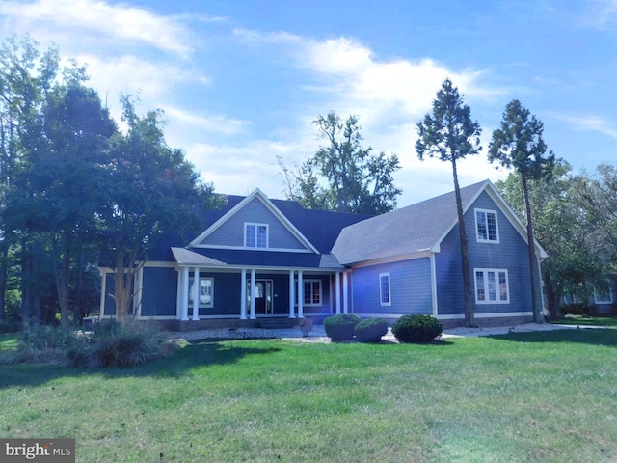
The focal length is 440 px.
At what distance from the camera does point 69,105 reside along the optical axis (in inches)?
648

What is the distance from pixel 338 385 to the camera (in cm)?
758

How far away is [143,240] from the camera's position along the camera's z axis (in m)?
17.8

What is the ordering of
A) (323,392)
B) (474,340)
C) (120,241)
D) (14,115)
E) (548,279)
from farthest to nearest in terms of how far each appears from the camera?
(548,279) > (14,115) > (120,241) > (474,340) > (323,392)

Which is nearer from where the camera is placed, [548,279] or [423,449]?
[423,449]

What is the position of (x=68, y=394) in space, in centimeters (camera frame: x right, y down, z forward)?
(-391, 267, 719)

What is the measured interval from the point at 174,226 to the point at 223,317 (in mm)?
7157

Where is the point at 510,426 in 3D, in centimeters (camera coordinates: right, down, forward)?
(246, 238, 536)

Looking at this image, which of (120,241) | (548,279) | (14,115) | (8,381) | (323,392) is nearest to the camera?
(323,392)

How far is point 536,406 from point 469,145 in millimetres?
14857

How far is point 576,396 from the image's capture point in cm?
674

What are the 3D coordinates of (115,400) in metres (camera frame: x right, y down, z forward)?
(-2.95, 2.58, 6.71)

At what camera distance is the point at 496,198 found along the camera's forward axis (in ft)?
70.1

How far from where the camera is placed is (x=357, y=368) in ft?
29.8

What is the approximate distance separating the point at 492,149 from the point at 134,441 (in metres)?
20.7

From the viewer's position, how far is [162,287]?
21.3m

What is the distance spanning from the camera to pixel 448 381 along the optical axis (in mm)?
7773

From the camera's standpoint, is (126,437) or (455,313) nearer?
(126,437)

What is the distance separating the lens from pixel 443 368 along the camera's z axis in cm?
895

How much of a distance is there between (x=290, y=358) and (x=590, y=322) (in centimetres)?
2052

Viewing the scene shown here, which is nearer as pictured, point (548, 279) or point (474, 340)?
point (474, 340)

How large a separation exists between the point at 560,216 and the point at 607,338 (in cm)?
1620

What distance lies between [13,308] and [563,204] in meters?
40.6
